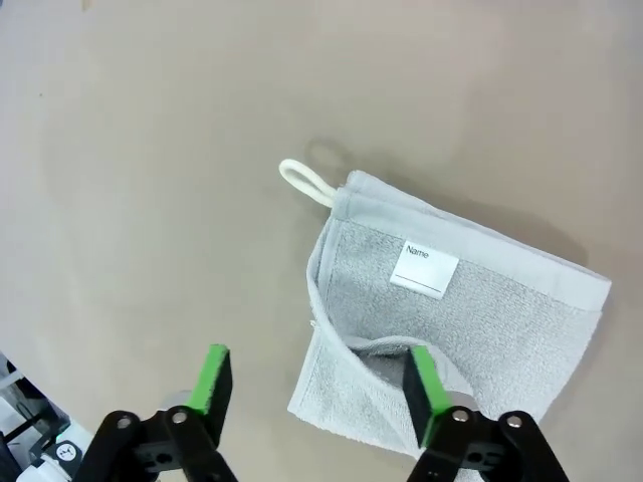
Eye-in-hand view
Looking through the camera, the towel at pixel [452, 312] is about 19.0 cm away.
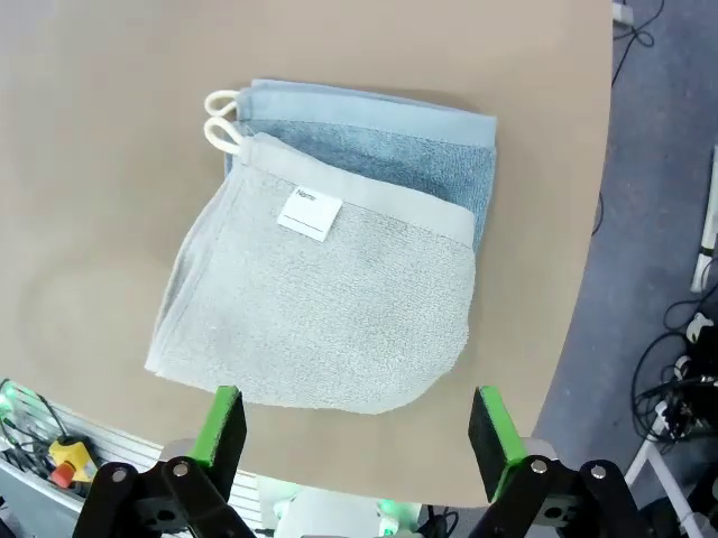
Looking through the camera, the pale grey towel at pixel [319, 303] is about 22.3 cm away.
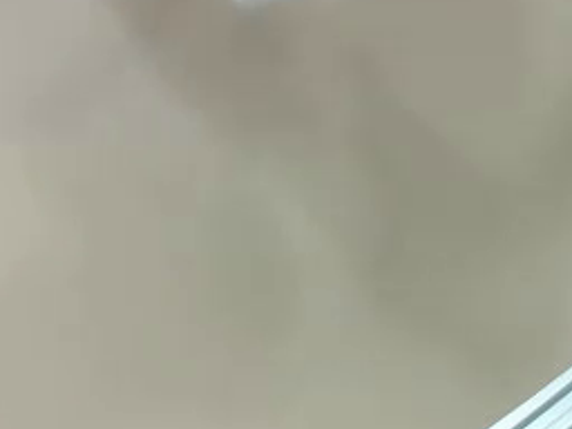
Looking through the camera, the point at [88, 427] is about 50.8 cm away.
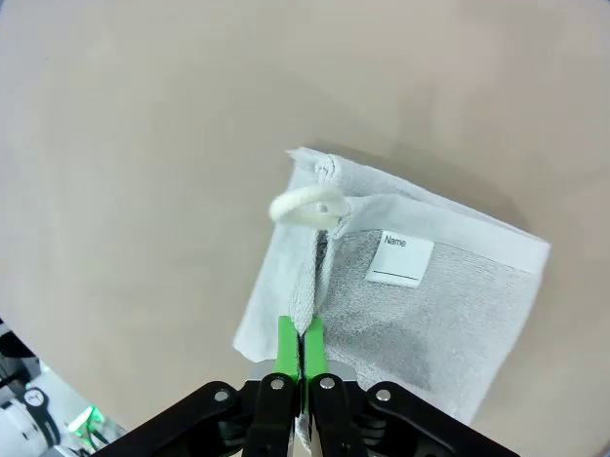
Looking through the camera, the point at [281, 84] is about 22.9 cm away.
